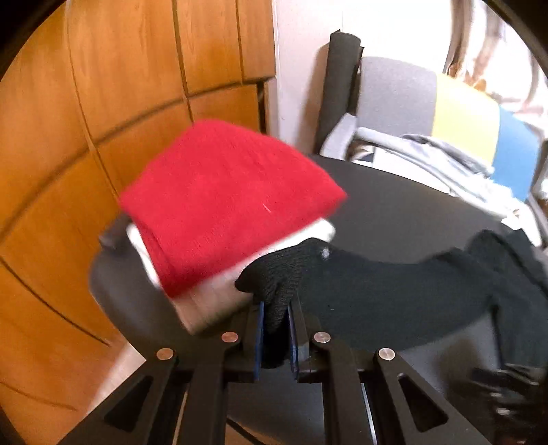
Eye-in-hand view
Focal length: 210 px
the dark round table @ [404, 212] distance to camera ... 39 cm
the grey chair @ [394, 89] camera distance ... 65 cm
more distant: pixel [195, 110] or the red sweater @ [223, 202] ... pixel [195, 110]
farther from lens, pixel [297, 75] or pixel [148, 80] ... pixel [297, 75]
